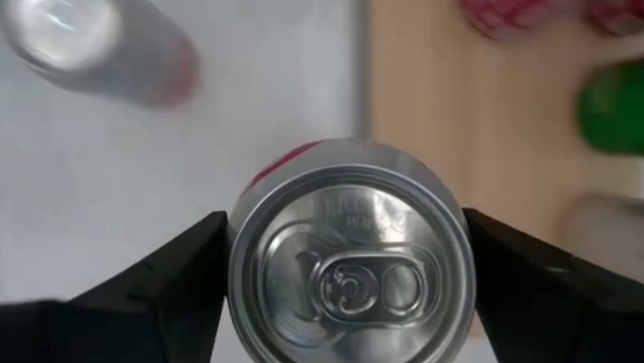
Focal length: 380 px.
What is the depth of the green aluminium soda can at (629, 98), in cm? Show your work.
Real size ≈ 5.6 cm
Opposite edges: (629, 64), (629, 153)
Size in the image = 153 - 64 = 89 px
Distance from the camera = focal length · real size / size in the image = 380 · 5.6 / 89 = 23.9 cm
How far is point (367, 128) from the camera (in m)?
0.31
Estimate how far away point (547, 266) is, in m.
0.07
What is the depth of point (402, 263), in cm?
9.5
